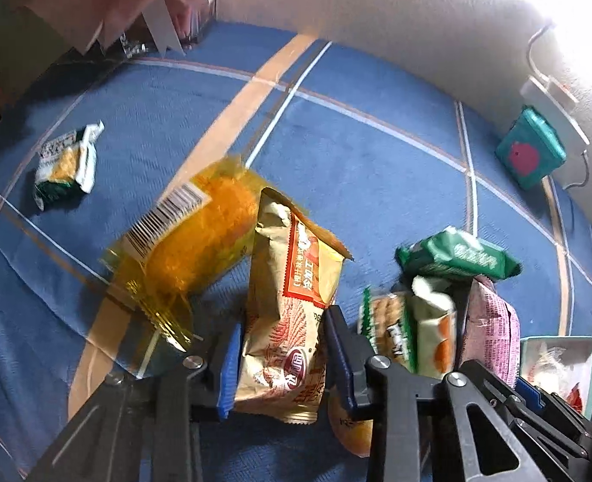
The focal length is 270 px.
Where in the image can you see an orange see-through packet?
[197,230]

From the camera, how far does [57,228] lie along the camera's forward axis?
0.466 ft

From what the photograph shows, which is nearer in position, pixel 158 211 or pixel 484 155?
pixel 158 211

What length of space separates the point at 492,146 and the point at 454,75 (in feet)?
0.362

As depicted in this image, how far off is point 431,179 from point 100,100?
0.346 m

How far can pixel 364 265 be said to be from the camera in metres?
0.171

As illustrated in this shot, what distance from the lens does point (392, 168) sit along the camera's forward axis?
8.20 inches

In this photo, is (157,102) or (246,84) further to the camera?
(246,84)

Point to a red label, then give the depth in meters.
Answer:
(288, 294), 0.102 meters

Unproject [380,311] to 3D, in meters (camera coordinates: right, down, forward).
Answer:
(0.042, 0.034, 0.122)

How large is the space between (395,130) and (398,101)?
56 millimetres

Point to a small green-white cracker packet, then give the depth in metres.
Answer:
(65, 164), 0.137 metres

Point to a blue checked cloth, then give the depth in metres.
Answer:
(349,151), 0.207 metres

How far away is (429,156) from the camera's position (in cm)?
22.5

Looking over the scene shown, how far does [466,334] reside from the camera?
0.126 meters

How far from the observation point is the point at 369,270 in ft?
0.560

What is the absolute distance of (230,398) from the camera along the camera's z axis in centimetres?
7.1

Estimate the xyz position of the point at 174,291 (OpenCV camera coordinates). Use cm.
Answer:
(-5.8, 2.4, 11.7)

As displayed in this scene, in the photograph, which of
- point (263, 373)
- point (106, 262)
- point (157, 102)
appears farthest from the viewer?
point (157, 102)

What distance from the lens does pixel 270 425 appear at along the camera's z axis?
125mm

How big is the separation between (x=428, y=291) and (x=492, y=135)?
1.007 feet
